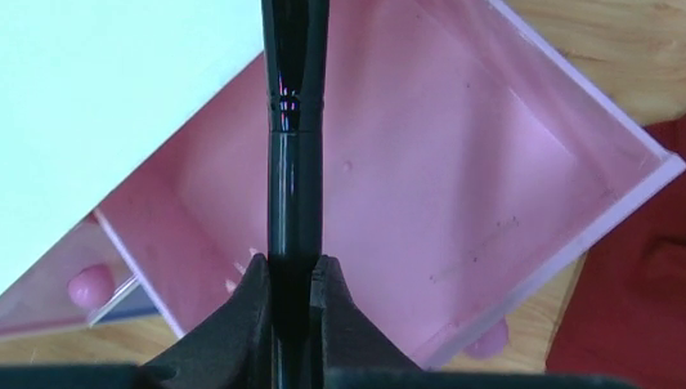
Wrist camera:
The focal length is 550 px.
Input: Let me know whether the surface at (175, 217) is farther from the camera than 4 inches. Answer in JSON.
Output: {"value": true}
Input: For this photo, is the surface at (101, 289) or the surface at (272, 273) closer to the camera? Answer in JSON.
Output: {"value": "surface at (272, 273)"}
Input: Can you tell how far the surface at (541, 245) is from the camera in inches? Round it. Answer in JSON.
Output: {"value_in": 9}
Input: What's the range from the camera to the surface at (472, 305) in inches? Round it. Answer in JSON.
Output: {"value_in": 9}
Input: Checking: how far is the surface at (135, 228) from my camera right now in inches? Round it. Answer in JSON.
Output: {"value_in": 8}
